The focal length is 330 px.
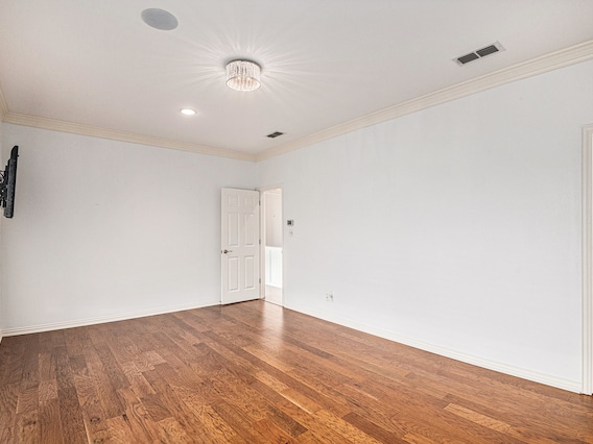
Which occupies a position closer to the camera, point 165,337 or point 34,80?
point 34,80

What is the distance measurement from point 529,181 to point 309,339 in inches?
111

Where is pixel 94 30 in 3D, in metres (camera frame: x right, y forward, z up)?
(-1.45, 2.42, 1.38)

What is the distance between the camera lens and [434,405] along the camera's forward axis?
243cm

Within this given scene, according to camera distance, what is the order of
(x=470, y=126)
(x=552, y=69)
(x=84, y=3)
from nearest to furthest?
1. (x=84, y=3)
2. (x=552, y=69)
3. (x=470, y=126)

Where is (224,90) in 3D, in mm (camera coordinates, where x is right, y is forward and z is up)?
(-738, 3454, 1374)

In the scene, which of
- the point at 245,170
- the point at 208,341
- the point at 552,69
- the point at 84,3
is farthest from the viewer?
the point at 245,170

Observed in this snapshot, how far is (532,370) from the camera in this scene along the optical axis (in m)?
2.75

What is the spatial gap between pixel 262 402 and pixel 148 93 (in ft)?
10.5

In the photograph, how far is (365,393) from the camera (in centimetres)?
264

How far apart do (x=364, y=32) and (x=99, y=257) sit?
4.45 m

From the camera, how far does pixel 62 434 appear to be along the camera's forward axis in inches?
86.9

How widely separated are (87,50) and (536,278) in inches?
164

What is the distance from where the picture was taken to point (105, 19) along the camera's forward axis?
90.1 inches

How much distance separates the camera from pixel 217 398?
261cm

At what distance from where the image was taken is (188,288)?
218 inches

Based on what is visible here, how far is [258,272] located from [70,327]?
2941 millimetres

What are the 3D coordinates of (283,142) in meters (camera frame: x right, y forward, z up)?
(-0.21, 5.45, 1.32)

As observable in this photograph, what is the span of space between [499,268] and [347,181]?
2.17 metres

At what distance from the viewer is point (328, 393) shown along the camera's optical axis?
2.65 m

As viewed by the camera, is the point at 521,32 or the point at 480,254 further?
the point at 480,254

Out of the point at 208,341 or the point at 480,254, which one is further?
the point at 208,341

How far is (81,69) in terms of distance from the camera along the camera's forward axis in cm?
300
